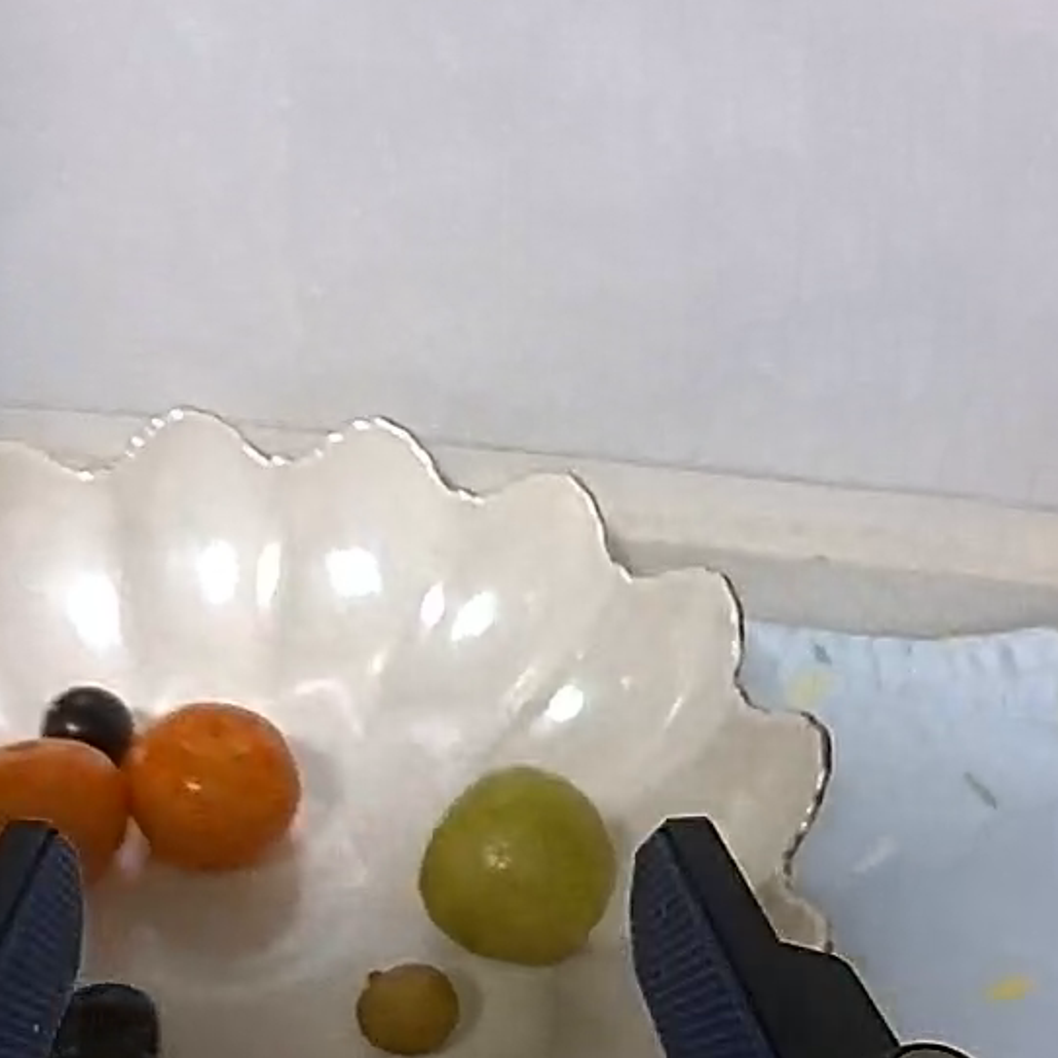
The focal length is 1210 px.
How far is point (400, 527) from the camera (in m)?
0.377
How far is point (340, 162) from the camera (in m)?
0.353
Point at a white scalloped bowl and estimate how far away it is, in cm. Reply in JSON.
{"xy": [419, 632], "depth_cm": 36.6}
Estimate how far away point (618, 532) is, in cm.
39.2
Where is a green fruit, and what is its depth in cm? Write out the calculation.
Position in the image: (517, 868)
Edge pixels: (474, 952), (569, 784)
Span in pixels = √((569 − 474)² + (952 − 784)²) = 193 px
True span ≈ 4.6 cm
Depth = focal length × true span ÷ span in pixels = 1210 × 4.6 ÷ 193 = 28.8 cm
